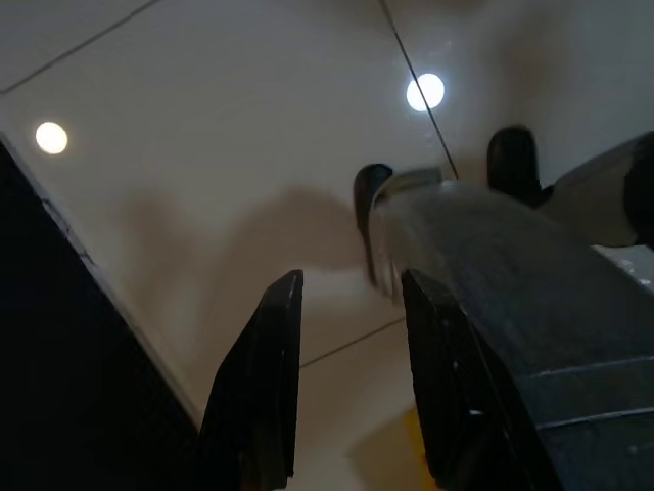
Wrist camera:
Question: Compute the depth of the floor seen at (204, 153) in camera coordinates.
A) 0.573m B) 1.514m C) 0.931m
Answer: A)

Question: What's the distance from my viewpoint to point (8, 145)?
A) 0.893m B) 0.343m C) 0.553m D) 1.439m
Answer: C)

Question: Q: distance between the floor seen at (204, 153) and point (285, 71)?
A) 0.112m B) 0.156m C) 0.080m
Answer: B)

